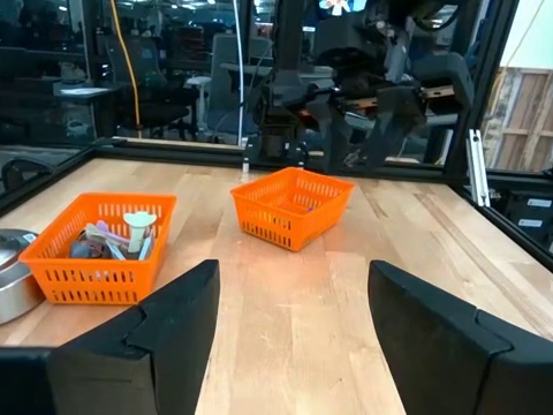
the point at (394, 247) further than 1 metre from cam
No.
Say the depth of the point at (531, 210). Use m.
0.795 metres.
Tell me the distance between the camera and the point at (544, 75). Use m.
3.164 metres.
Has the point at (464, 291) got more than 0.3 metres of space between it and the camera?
Yes.
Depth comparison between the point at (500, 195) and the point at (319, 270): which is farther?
The point at (500, 195).
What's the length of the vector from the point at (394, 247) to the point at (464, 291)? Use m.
0.105 metres.
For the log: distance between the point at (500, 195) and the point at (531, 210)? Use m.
0.072 metres.
